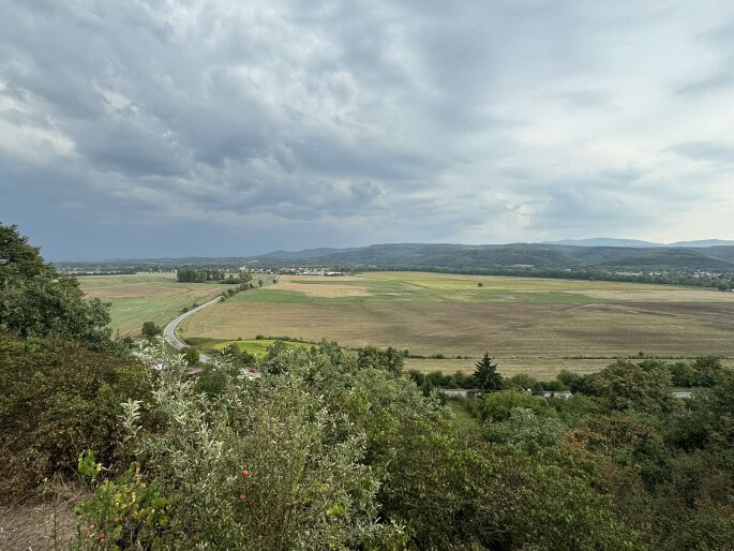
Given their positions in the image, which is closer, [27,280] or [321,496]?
[321,496]

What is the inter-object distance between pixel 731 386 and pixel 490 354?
119 feet

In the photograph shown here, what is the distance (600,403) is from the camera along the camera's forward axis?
121 ft

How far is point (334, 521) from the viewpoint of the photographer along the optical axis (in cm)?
492

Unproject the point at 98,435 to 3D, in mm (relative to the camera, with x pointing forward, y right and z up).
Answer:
(8337, -6341, -3787)

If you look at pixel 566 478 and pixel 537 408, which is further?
pixel 537 408

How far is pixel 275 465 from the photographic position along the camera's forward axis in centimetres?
475

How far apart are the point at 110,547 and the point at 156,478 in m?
1.11

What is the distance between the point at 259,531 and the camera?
14.8 feet

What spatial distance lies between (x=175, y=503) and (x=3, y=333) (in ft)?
51.8

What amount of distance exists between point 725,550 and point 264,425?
9.83 meters

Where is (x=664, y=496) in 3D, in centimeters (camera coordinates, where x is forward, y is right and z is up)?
(1625, 1224, -920)

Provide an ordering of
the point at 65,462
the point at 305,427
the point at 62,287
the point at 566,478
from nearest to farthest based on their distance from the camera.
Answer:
the point at 305,427, the point at 65,462, the point at 566,478, the point at 62,287

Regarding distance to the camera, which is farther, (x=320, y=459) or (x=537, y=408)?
(x=537, y=408)

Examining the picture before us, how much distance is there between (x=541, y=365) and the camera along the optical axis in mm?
54278

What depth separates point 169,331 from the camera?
2554 inches

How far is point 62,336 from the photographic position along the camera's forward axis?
17.0 meters

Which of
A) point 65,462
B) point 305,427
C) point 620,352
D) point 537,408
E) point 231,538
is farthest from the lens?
point 620,352

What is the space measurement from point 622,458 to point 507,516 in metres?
17.5

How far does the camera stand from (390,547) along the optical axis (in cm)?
607

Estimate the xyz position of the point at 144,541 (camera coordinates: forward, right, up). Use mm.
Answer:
(4553, -2854, -3408)

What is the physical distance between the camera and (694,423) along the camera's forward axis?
79.3 feet

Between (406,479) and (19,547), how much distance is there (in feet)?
23.4
